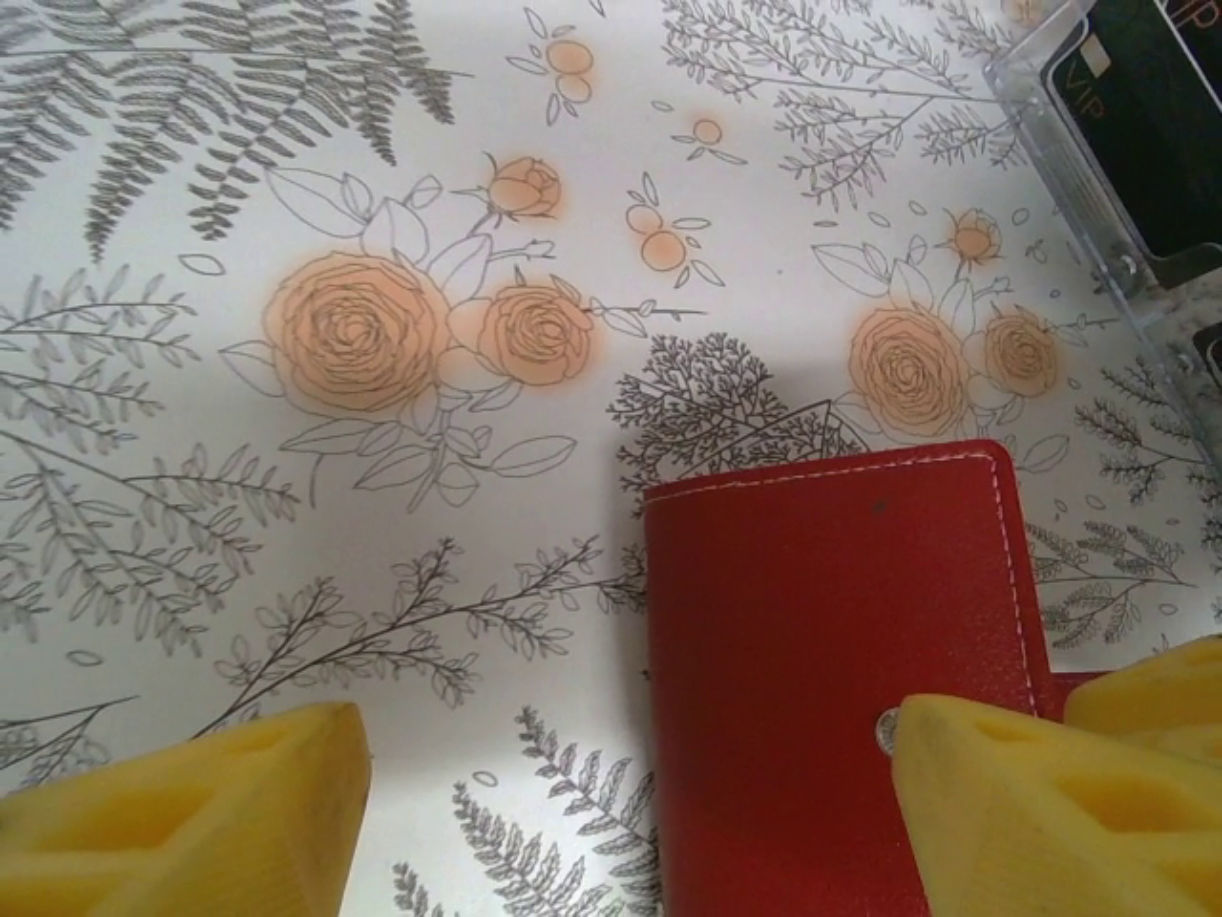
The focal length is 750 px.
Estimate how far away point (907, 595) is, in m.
0.135
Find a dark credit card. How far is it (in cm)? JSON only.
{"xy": [1138, 100], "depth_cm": 21.8}
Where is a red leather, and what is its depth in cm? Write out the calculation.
Position in the image: (825, 591)
Edge pixels: (654, 695), (1048, 673)
Size in the image = sqrt((1048 - 654)^2 + (695 - 673)^2) = 395 px
True size ≈ 7.4 cm
Depth = focal length * true size / size in the image = 750 * 7.4 / 395 = 14.1 cm
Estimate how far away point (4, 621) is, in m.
0.138
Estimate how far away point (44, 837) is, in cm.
6.2
